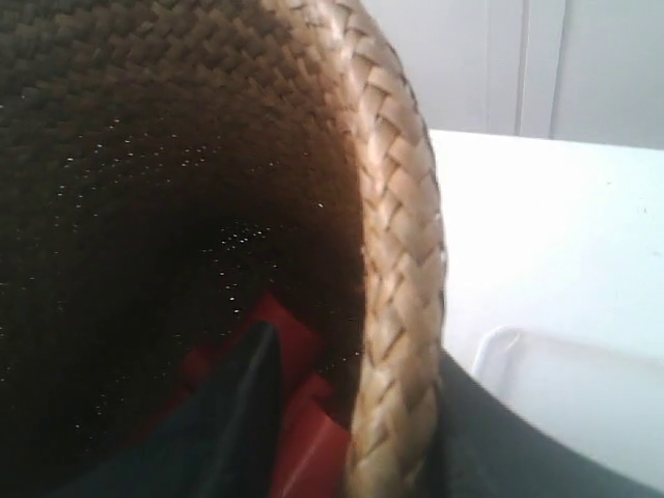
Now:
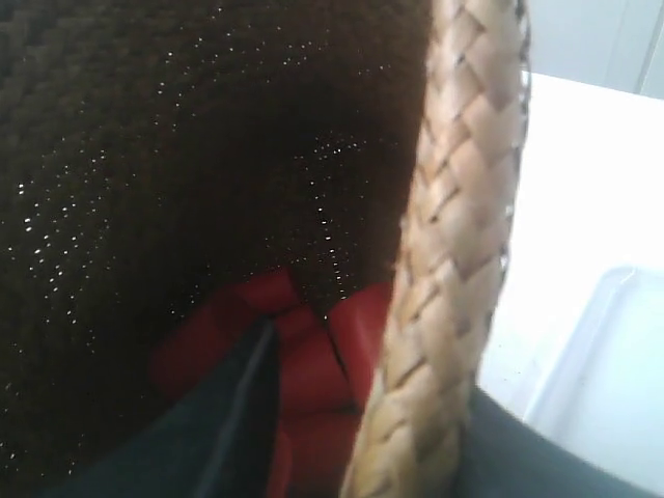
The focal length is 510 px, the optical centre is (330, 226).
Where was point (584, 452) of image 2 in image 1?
out of view
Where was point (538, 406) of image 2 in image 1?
out of view
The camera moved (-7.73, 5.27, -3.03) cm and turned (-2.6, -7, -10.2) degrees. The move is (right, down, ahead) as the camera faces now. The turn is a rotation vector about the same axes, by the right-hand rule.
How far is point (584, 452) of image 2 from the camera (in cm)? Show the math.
Same point in image 1: out of view, so can't triangulate
Depth ≈ 33.2 cm
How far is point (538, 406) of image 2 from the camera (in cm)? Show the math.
Same point in image 1: out of view, so can't triangulate
Depth ≈ 35.5 cm
